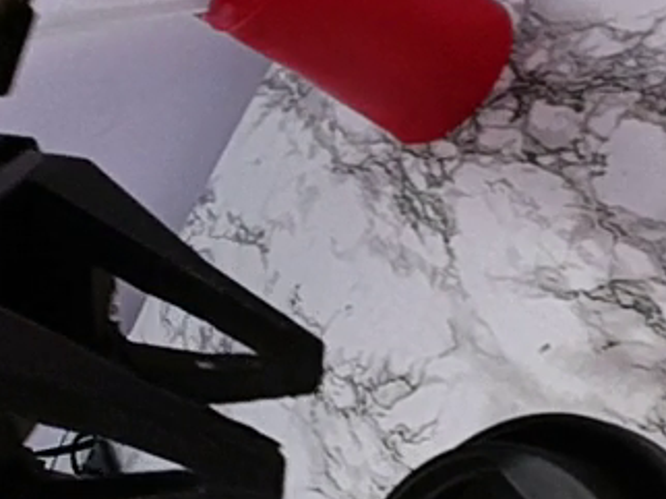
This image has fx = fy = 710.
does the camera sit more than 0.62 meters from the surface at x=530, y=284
no
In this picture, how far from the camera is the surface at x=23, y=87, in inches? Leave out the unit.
24.3
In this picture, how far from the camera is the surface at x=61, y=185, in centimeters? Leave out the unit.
15.3
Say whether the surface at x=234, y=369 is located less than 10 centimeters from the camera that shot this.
no
